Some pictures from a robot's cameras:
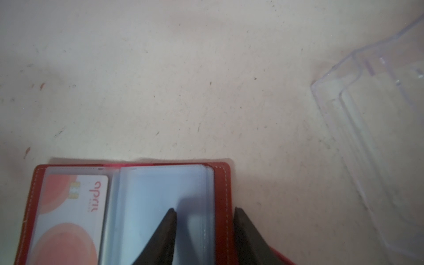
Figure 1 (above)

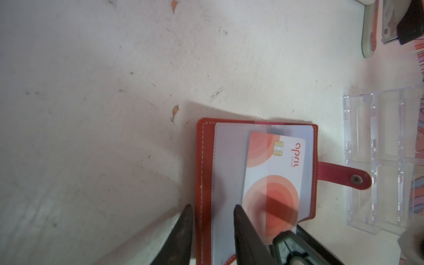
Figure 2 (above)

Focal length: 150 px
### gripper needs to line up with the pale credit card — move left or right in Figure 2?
right

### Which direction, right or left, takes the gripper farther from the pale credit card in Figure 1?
right

